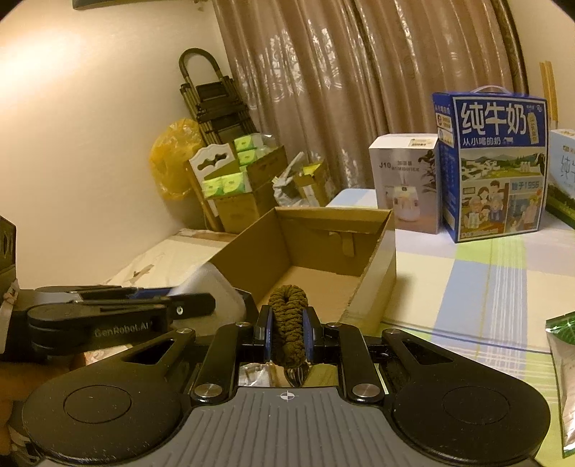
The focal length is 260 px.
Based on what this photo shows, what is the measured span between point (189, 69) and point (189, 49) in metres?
0.18

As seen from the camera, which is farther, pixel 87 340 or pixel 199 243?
pixel 199 243

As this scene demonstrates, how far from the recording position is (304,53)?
1.34 meters

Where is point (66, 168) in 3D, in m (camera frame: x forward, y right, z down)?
(1.065, -1.218, -0.449)

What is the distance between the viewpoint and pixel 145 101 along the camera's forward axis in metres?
1.33

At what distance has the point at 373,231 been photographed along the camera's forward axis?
38.5cm

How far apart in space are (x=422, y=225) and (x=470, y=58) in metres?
1.14

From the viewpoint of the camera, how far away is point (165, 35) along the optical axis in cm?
128.4

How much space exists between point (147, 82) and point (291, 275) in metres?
1.64

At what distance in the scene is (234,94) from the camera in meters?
1.79

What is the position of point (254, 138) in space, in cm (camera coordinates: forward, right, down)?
(140.9, -18.2, -62.2)

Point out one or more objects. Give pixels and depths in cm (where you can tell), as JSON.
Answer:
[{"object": "green-white pouch", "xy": [565, 377]}, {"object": "white case", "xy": [219, 287]}, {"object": "looped olive-brown braided cord", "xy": [289, 319]}, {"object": "checked cloth", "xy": [484, 287], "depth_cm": 33.9}]

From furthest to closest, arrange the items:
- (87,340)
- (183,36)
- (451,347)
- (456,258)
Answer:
1. (183,36)
2. (456,258)
3. (451,347)
4. (87,340)

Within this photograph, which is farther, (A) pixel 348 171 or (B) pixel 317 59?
(A) pixel 348 171

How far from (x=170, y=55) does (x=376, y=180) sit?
177.3cm

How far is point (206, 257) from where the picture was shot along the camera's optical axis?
127.0cm

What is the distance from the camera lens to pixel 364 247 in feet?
1.35

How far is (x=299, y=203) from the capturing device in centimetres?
120.7
